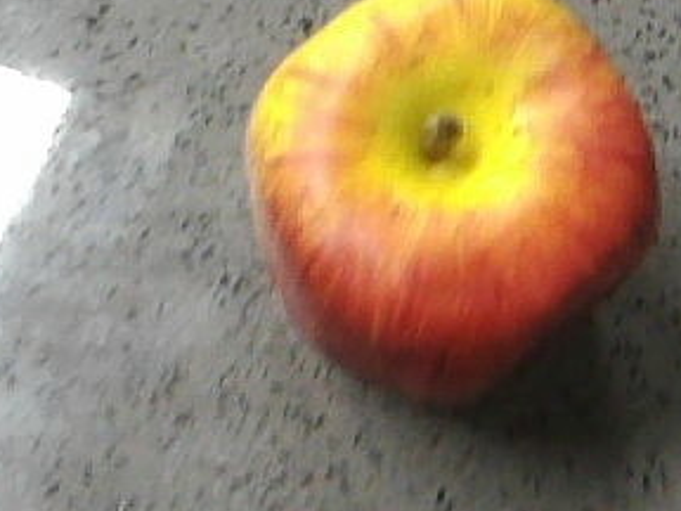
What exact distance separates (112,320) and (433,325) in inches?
3.59

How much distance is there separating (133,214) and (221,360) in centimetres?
3.8

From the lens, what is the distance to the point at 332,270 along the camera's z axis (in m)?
0.18

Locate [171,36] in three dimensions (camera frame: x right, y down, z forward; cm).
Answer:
(-3.8, -4.9, 26.3)

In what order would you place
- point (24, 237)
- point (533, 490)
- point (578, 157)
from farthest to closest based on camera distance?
point (24, 237)
point (533, 490)
point (578, 157)

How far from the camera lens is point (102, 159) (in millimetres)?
255

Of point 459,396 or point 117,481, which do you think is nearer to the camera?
point 459,396

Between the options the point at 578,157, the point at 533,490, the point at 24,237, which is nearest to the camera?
the point at 578,157

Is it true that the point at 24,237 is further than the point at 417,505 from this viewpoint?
Yes

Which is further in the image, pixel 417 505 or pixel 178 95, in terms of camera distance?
pixel 178 95

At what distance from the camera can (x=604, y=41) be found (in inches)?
10.12

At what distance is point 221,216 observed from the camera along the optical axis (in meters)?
0.25

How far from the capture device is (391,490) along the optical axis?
0.23 meters

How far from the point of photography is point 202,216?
9.77 inches

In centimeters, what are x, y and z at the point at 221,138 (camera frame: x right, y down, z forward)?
(-2.6, -2.5, 25.3)

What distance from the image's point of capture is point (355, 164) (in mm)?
177

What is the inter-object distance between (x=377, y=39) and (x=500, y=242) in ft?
0.12

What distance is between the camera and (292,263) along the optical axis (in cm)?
18.1

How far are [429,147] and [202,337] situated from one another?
0.08 meters

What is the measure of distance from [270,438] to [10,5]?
0.380ft

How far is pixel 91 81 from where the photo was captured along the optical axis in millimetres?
261

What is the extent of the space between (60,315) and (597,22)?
13.2 centimetres

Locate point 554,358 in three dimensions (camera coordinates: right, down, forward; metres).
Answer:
(0.043, 0.021, 0.232)
